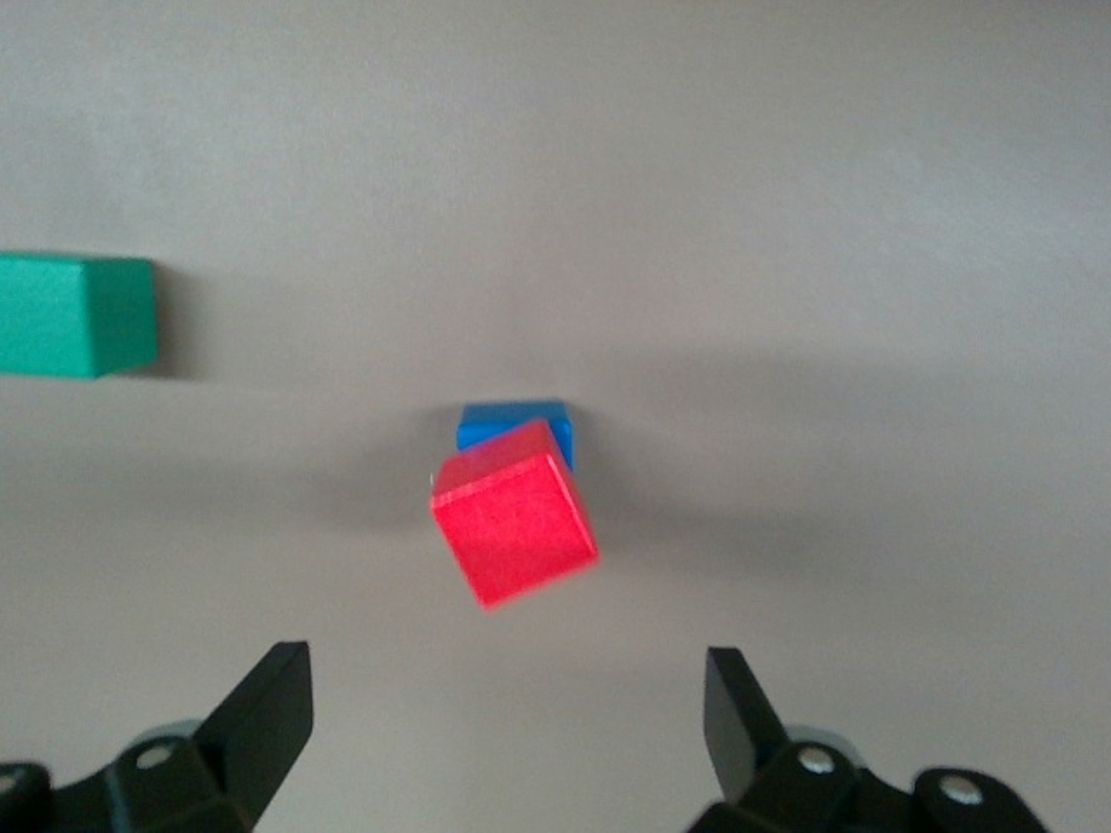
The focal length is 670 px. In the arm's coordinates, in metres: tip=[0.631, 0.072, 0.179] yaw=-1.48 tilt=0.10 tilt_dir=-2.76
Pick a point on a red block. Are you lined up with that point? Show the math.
Red block: at (507, 502)
Spot straight below the gripper: (521, 523)
Offset right in the picture ≈ -0.005 m
Offset up in the picture ≈ 0.009 m
Picture right, in the arm's axes = (cos(yaw), sin(yaw)) = (cos(-1.48), sin(-1.48)) = (0.091, -0.996)
Picture up, in the arm's axes = (-sin(yaw), cos(yaw)) = (0.996, 0.091)
Move = offset right * picture right + offset up * picture up = -0.005 * (0.091, -0.996) + 0.009 * (0.996, 0.091) = (0.009, 0.006) m
New position = tip + move = (0.631, 0.072) + (0.009, 0.006) = (0.640, 0.078) m
Distance to move = sqrt(0.009^2 + 0.006^2) = 0.011 m
Lined up (within 0.02 m)? 0.011 < 0.02, so yes
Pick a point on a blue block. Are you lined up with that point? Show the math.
Blue block: at (483, 420)
Spot straight below the gripper: (521, 523)
Offset right in the picture ≈ -0.017 m
Offset up in the picture ≈ 0.029 m
Picture right, in the arm's axes = (cos(yaw), sin(yaw)) = (cos(-1.48), sin(-1.48)) = (0.091, -0.996)
Picture up, in the arm's axes = (-sin(yaw), cos(yaw)) = (0.996, 0.091)
Move = offset right * picture right + offset up * picture up = -0.017 * (0.091, -0.996) + 0.029 * (0.996, 0.091) = (0.027, 0.020) m
New position = tip + move = (0.631, 0.072) + (0.027, 0.020) = (0.658, 0.092) m
Distance to move = sqrt(0.027^2 + 0.020^2) = 0.034 m
Lined up (within 0.02 m)? 0.034 >= 0.02, so no
